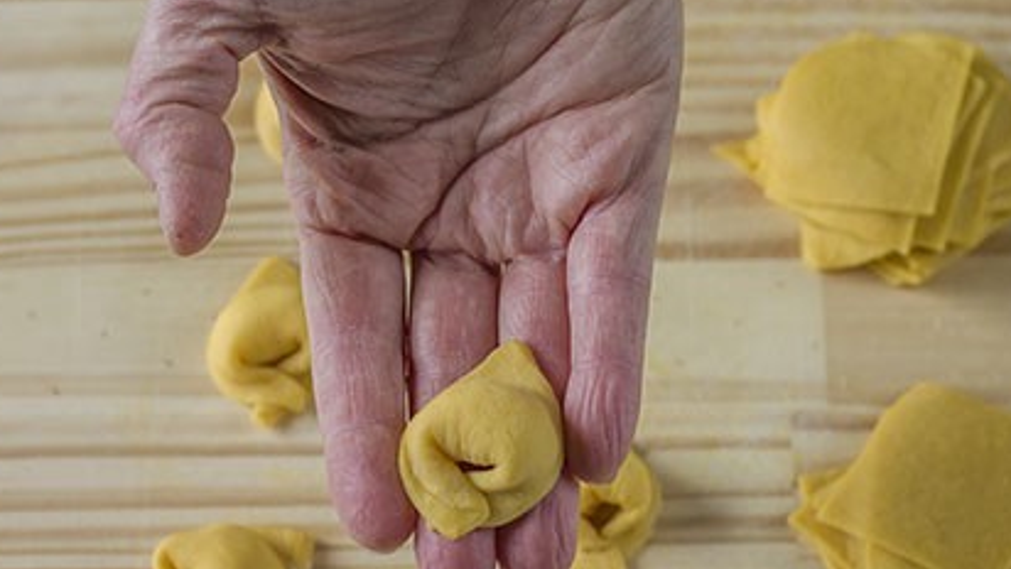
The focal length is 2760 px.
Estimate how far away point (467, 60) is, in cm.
63.4
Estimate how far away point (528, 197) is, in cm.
63.4
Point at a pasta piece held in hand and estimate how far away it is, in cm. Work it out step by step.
Position in the image: (484, 445)
Edges: (430, 526), (538, 364)
Size in the image = sqrt((538 - 430)**2 + (526 - 364)**2) = 195 px
True size ~ 4.2 cm
Depth = focal length * true size / size in the image = 2760 * 4.2 / 195 = 59.4 cm
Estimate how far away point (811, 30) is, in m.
0.77
